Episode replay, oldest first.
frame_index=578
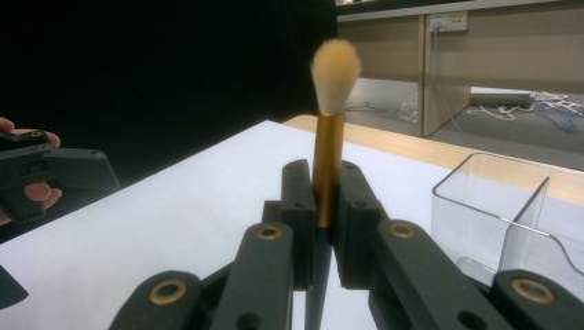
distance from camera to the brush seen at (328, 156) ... 8.7 cm.
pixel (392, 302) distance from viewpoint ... 6.9 cm.
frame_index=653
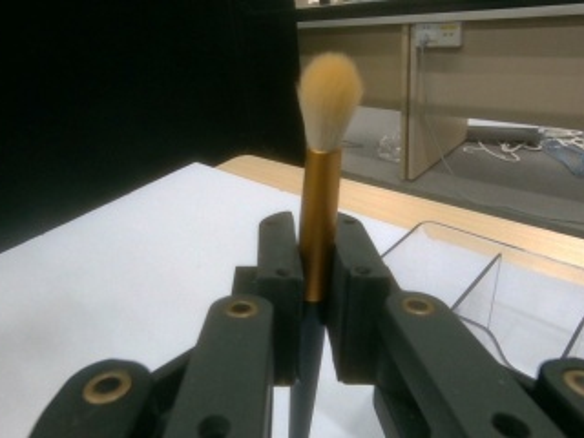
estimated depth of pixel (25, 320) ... 35.4 cm.
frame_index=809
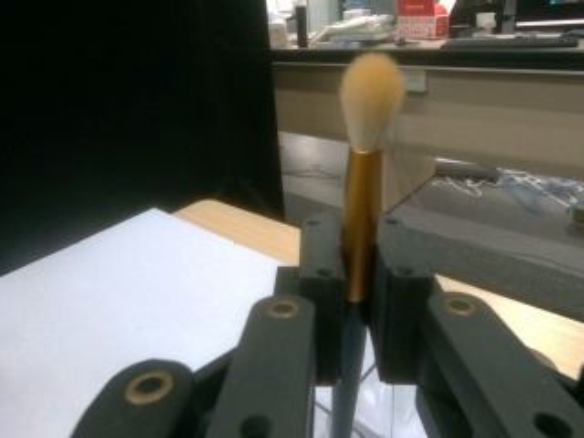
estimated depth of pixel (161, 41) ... 123.9 cm.
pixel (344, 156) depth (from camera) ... 252.4 cm.
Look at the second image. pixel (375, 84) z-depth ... 169.9 cm.
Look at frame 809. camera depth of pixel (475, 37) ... 155.6 cm.
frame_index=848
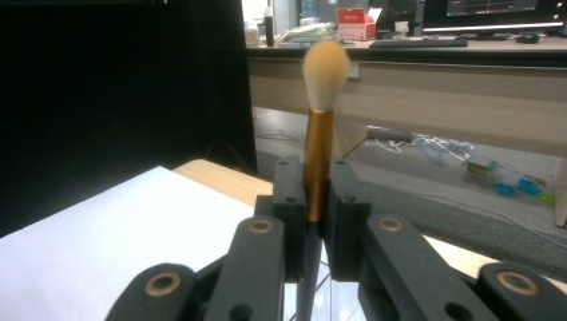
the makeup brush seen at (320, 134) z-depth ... 8.3 cm.
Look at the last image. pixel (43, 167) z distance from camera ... 92.0 cm.
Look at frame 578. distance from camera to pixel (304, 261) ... 8.0 cm.
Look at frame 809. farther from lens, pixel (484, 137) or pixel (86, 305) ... Pixel (484, 137).
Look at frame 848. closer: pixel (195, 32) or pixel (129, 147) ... Pixel (129, 147).
